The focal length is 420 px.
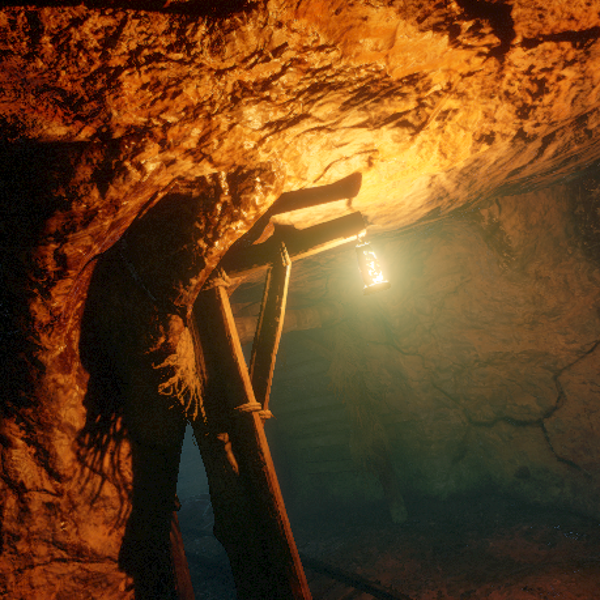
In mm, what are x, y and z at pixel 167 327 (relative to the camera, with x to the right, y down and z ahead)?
(-969, 203, 3070)

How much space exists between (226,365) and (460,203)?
336 cm

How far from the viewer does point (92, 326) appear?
2.93 m

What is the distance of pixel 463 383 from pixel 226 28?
269 inches

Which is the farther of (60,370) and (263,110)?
(60,370)

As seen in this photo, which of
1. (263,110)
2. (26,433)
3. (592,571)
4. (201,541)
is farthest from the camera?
(201,541)

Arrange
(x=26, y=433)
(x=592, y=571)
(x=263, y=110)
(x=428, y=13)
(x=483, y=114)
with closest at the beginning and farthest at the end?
(x=428, y=13) → (x=263, y=110) → (x=26, y=433) → (x=483, y=114) → (x=592, y=571)

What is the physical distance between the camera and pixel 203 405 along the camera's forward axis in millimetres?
3233

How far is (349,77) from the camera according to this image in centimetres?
217

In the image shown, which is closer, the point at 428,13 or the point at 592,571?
the point at 428,13

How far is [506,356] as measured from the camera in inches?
257

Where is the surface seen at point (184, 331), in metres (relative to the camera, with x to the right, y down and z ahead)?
(-0.89, 0.25, 3.25)

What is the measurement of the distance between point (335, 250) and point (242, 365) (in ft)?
10.3

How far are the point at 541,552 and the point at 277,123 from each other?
626cm

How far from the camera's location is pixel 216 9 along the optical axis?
4.83ft

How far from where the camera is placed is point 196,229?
2898 millimetres

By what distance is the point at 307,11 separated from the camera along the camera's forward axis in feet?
5.38

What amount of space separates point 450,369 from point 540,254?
2.38 meters

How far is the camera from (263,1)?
1520 mm

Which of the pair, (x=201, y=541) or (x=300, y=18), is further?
(x=201, y=541)

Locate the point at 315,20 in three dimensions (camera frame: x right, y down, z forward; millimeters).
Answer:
(62, -1129, 1699)

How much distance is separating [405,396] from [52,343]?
6.42 meters

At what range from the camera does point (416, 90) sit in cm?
253
